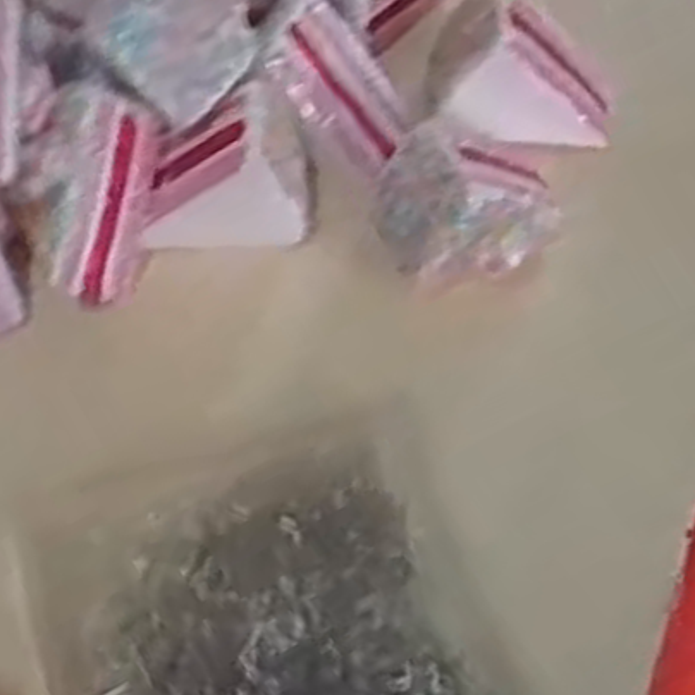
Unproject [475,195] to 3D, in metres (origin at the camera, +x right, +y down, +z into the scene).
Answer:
(0.057, -0.068, 0.616)

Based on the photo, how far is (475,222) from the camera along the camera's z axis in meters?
0.619

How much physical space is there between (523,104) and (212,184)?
17.3 centimetres

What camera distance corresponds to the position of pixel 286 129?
63.3 centimetres

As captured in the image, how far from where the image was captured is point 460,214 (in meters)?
0.619

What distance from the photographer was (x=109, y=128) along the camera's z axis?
0.613 metres

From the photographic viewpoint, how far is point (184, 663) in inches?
21.00

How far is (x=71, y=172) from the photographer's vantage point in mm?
596

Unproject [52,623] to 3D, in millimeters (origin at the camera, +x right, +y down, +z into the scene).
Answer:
(-123, 115, 543)

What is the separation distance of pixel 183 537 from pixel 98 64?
0.224 m

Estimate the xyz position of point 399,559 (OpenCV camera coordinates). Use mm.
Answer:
(22, 90, 561)

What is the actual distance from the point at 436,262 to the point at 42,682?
0.870ft

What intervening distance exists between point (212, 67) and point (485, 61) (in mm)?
137

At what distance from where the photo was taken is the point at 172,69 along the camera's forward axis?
0.607 metres

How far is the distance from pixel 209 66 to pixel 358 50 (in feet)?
0.337

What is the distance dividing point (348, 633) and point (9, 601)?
0.144 metres

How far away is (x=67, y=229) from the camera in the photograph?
60.2 cm

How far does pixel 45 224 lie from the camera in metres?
0.602
